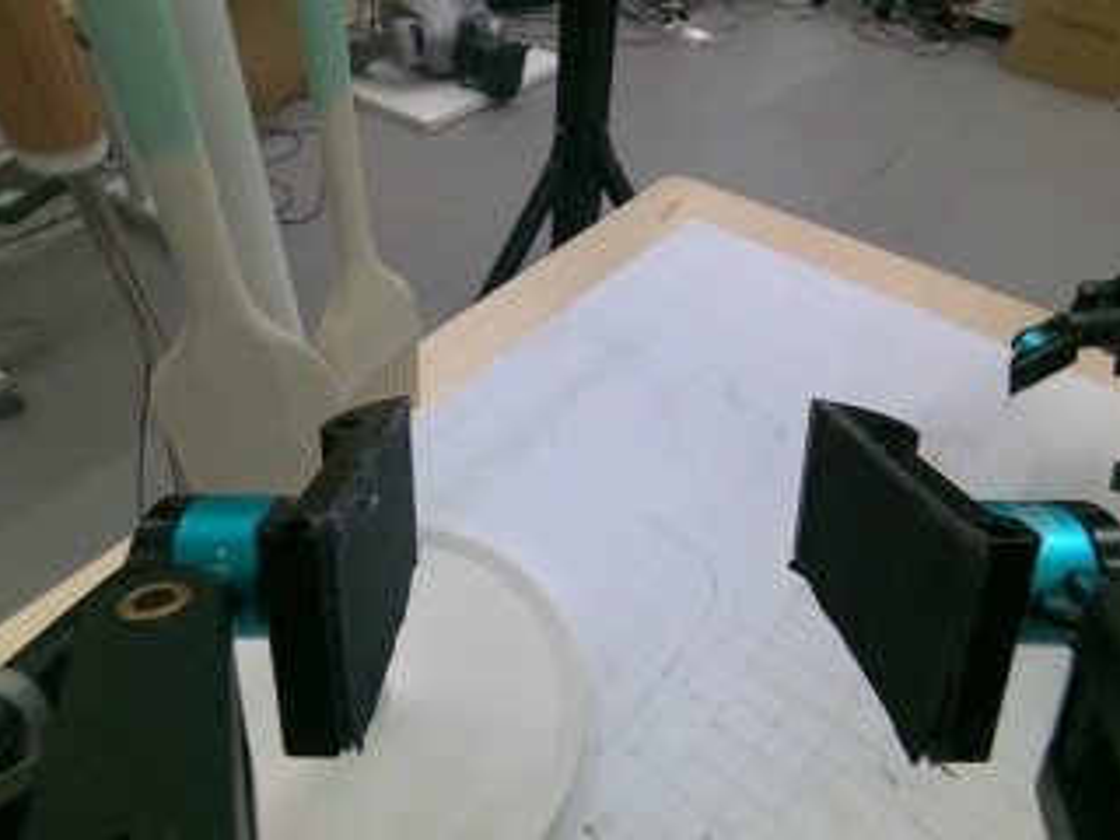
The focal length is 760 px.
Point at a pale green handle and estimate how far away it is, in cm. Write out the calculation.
Position in the image: (155, 124)
Edges: (109, 81), (181, 64)
Size in pixels = √((181 − 109)² + (81 − 64)²) = 74 px
True size ≈ 1.2 cm
Distance = focal length × true size ÷ size in pixels = 760 × 1.2 ÷ 74 = 12.3 cm
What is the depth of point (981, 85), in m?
2.59
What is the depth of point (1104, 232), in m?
1.92
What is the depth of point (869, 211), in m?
1.97
